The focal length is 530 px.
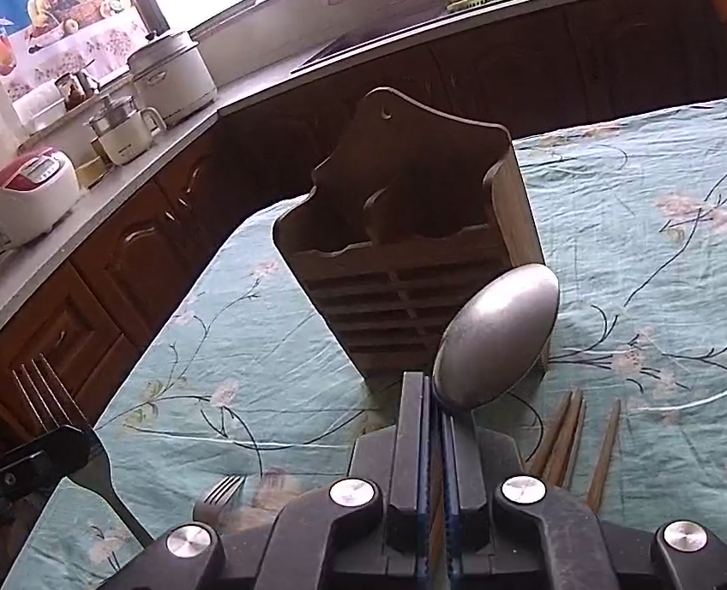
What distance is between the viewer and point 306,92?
4.635ft

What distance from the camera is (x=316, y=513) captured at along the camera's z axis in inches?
3.04

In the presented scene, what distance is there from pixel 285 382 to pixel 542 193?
298mm

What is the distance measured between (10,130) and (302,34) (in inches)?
45.33

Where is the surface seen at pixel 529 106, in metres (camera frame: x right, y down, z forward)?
(0.423, -0.485, 1.254)

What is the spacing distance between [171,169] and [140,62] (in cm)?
53.4

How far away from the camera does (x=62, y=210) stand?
4.161ft

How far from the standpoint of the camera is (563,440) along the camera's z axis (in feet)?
0.90

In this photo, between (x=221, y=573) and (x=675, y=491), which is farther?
(x=675, y=491)

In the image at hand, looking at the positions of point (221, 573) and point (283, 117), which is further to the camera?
point (283, 117)

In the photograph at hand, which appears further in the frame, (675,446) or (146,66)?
(146,66)

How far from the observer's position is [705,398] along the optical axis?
0.817 ft

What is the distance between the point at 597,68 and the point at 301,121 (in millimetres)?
842

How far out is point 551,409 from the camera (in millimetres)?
300

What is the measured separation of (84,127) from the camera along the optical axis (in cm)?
167.3

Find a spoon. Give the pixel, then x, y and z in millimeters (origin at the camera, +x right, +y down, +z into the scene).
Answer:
(498, 336), at (27, 9, 104)

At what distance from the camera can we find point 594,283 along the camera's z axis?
0.36m

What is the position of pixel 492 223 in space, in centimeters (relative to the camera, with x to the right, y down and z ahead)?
(6.6, -3.7, 26.3)
